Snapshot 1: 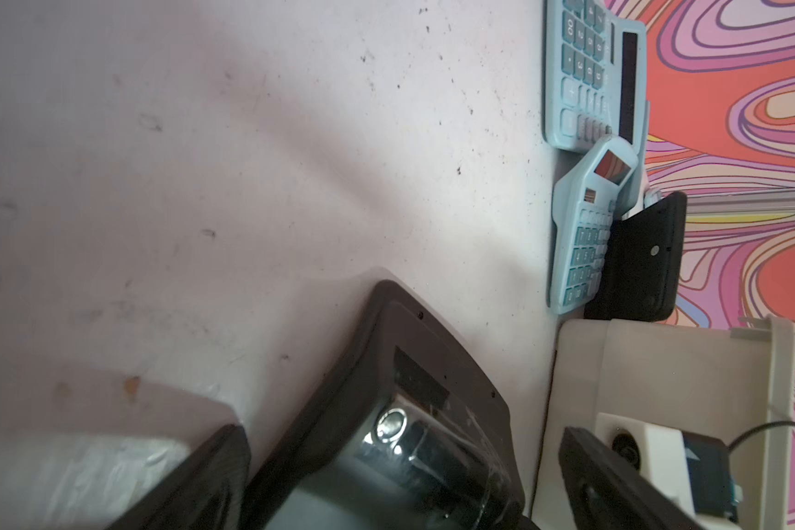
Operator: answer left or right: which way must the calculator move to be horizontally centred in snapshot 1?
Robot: left
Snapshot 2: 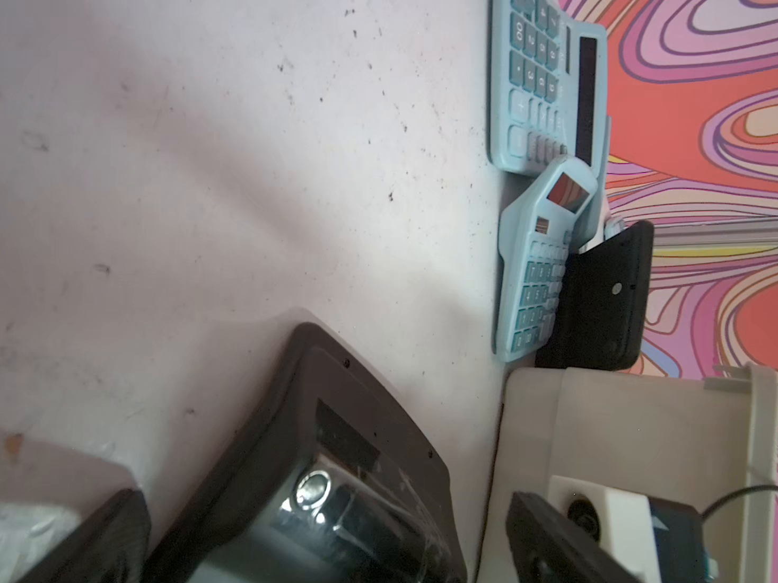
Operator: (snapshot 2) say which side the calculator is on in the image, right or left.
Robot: right
